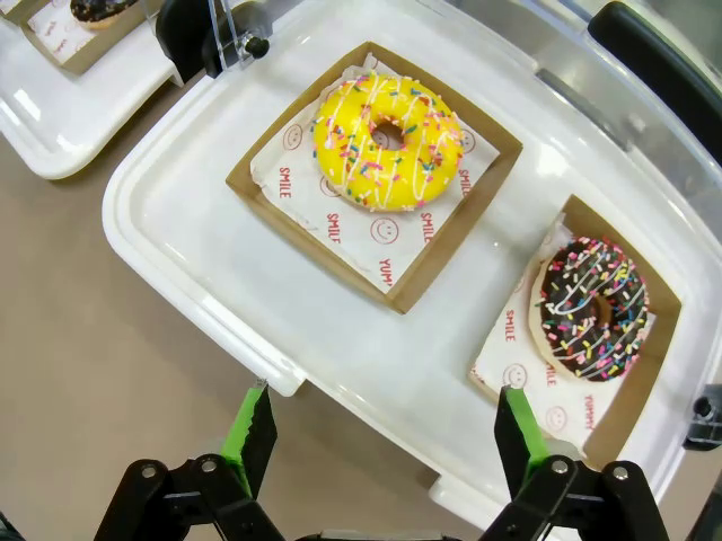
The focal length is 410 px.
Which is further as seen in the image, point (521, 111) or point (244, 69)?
point (521, 111)

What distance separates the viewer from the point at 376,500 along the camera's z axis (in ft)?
0.791

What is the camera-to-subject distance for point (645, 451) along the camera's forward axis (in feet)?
0.825

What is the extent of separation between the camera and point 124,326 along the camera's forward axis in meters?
0.242

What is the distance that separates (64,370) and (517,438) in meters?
0.284

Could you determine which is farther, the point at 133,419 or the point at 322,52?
the point at 322,52

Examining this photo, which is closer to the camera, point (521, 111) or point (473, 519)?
point (473, 519)

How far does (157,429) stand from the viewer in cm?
23.3

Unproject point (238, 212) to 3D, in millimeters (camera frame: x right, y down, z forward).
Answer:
(-81, -44, 256)

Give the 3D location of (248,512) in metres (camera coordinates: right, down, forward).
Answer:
(-0.023, 0.048, 0.073)

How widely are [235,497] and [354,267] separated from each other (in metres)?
0.190

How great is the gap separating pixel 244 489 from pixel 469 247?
0.223 meters

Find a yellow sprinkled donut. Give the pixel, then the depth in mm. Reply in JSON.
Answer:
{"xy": [388, 142], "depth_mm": 258}

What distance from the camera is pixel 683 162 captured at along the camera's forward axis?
278 mm

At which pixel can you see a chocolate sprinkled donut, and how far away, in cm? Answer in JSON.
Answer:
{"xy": [591, 307], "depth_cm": 22.9}

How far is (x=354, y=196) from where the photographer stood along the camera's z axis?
24.1 centimetres

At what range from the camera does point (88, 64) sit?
251 mm

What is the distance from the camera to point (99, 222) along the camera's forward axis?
251 millimetres

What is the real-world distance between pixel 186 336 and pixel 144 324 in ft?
0.103
